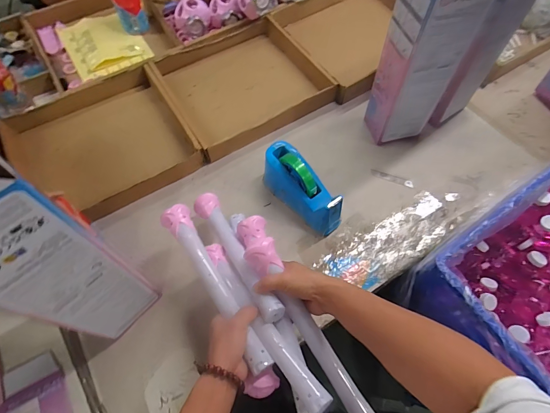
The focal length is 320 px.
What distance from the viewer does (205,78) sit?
35.16 inches

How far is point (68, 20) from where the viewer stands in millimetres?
1029

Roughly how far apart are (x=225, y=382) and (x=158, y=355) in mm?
238

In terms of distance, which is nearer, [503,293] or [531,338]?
[531,338]

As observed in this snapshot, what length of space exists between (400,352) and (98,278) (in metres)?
0.388

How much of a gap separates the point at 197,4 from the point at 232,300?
0.873 meters

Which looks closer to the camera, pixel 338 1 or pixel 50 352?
pixel 50 352

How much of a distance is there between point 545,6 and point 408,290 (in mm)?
950

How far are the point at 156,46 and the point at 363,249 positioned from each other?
868 millimetres

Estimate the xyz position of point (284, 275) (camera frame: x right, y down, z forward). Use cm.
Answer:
(1.3, 10.0, 46.5)

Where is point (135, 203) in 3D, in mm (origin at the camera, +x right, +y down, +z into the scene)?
(-306, -6, 704)

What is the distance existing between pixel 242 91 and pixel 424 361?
0.777 m

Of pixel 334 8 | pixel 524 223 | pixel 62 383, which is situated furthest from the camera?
pixel 334 8

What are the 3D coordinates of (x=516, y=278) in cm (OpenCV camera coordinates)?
(52.6, 15.7, 69.5)

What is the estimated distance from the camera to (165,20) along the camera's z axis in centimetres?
100.2

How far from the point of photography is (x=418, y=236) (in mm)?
671

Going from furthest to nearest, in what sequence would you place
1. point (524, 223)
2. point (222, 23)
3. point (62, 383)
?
point (222, 23), point (524, 223), point (62, 383)

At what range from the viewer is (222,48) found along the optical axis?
92.3cm

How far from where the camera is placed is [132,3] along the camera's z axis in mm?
895

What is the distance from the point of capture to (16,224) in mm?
287

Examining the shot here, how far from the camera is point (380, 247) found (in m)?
0.666

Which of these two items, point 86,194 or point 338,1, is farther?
point 338,1

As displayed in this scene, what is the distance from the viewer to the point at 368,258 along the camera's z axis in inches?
25.81
